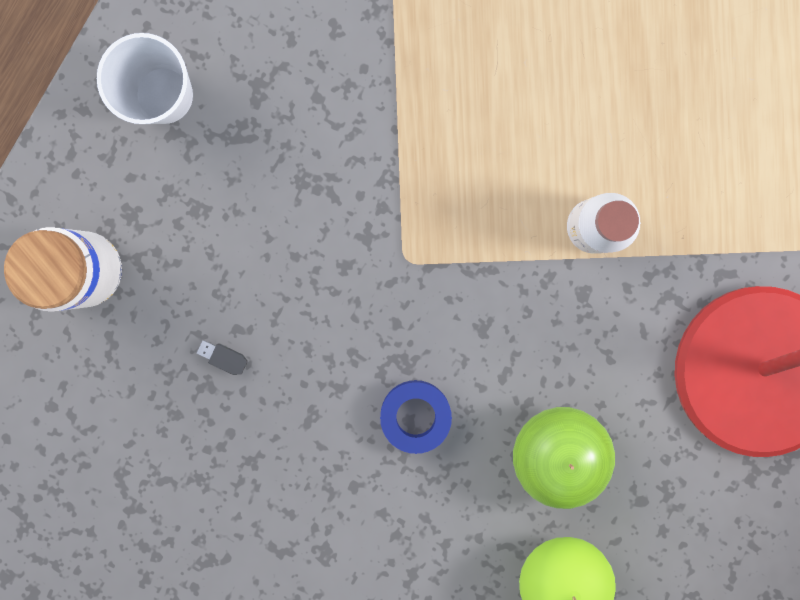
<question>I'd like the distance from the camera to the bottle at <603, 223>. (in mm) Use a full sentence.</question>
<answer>The picture puts the bottle at <603, 223> at a depth of 847 mm.</answer>
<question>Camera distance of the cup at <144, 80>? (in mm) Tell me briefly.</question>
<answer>The cup at <144, 80> sits 946 mm from the camera.</answer>
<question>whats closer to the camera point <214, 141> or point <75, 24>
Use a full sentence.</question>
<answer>Of point <214, 141> and point <75, 24>, the one in front from the camera's view is point <214, 141>.</answer>
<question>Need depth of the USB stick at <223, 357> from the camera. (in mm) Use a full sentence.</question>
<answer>From where the picture was taken, the USB stick at <223, 357> is about 947 mm away.</answer>
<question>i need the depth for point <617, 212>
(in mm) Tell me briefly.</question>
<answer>Judging by eye, point <617, 212> is 847 mm from the camera.</answer>
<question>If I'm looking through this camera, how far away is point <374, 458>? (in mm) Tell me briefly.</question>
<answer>The z-distance from the camera to point <374, 458> is 959 mm.</answer>
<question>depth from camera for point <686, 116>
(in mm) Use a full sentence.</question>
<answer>Seen from the camera, point <686, 116> lies at a depth of 950 mm.</answer>
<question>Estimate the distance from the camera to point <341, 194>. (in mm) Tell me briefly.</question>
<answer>The camera is separated from point <341, 194> by 953 mm.</answer>
